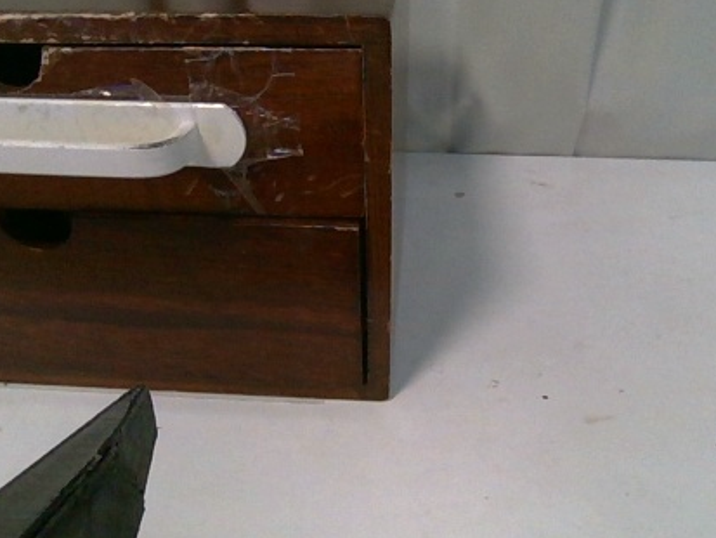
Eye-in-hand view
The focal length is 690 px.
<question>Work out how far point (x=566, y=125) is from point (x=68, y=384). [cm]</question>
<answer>48.5 cm.</answer>
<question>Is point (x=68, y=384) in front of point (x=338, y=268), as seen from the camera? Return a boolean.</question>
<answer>False</answer>
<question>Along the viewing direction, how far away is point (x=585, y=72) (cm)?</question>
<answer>61.3 cm.</answer>
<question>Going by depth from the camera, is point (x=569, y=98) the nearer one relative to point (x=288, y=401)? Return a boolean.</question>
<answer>False</answer>
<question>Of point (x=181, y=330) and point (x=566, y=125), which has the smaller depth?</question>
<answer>Point (x=181, y=330).</answer>
